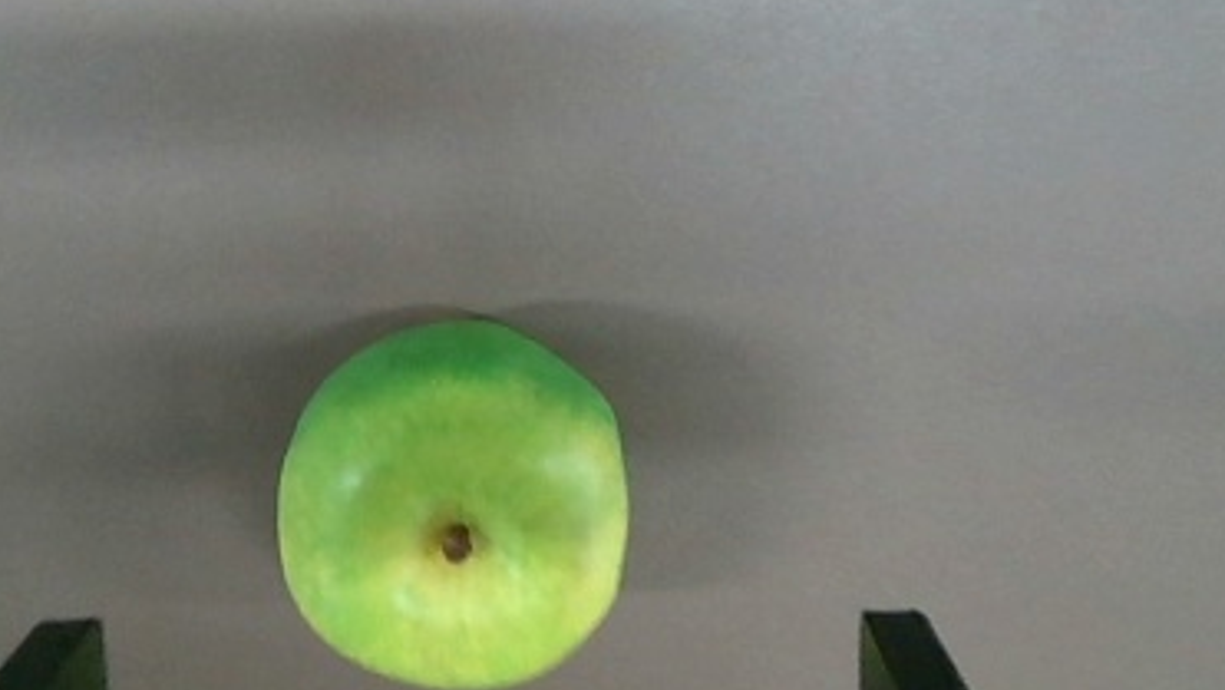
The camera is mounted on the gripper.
The width of the apple is 8 centimeters.
